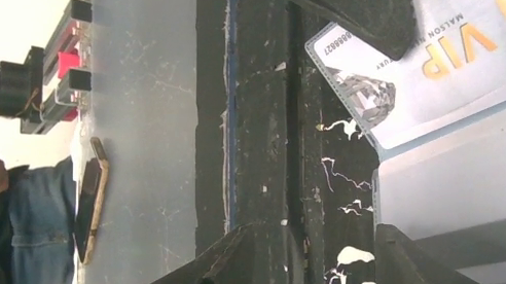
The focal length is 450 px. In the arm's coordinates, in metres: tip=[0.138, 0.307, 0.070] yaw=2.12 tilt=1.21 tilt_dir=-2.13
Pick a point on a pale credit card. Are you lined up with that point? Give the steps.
Pale credit card: at (502, 43)
Where the gripper would land if it went straight down: (422, 232)
Error right in the picture ≈ 0.050 m
Error up in the picture ≈ 0.061 m
Picture right, in the arm's axes = (cos(yaw), sin(yaw)) = (cos(2.12), sin(2.12)) = (-0.522, 0.853)
Picture up, in the arm's axes = (-sin(yaw), cos(yaw)) = (-0.853, -0.522)
Move = error right × picture right + error up × picture up = 0.050 × (-0.522, 0.853) + 0.061 × (-0.853, -0.522) = (-0.078, 0.011) m
Target = tip + move = (0.138, 0.307) + (-0.078, 0.011) = (0.060, 0.318) m
Distance to move = √((-0.078)² + 0.011²) = 0.079 m
Lined up (within 0.02 m)? 0.079 ≥ 0.02, so no
